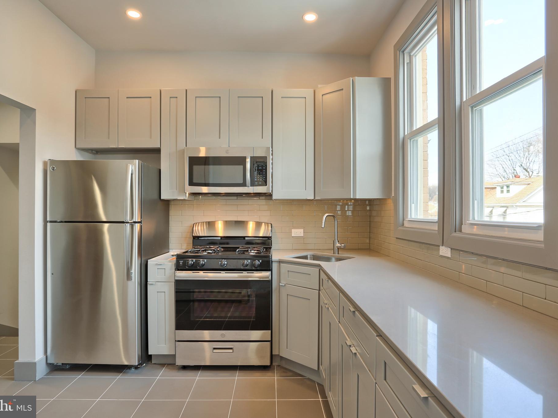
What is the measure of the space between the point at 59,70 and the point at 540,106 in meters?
3.35

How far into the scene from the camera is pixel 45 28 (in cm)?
251

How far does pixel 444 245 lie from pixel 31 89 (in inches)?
121

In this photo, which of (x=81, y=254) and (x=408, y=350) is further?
(x=81, y=254)

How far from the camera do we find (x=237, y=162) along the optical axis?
2834 mm

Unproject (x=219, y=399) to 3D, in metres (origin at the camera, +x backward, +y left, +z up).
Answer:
(-2.15, 0.41, -1.31)

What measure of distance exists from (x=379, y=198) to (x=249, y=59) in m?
1.92

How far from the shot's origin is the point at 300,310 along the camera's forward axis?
8.04 ft

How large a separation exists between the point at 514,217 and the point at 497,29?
89 centimetres

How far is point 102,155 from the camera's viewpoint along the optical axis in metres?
3.22

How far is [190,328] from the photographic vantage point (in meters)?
2.59

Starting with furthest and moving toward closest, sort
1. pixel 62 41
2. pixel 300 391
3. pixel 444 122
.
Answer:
pixel 62 41, pixel 300 391, pixel 444 122

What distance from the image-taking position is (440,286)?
1.58 metres

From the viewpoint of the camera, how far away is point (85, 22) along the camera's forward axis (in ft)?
8.83

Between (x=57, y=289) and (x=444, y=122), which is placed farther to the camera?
(x=57, y=289)

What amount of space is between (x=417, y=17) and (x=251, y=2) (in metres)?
1.22

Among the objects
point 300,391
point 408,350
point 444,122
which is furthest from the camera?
point 300,391

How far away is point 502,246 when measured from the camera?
4.26 ft

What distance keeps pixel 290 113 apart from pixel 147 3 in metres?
1.40

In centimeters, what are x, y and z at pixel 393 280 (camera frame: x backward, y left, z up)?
(-173, -64, -40)

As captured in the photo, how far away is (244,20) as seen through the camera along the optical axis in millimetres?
2619

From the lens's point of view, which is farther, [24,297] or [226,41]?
[226,41]

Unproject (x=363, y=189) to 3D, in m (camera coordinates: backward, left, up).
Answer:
(-2.64, -0.72, 0.17)
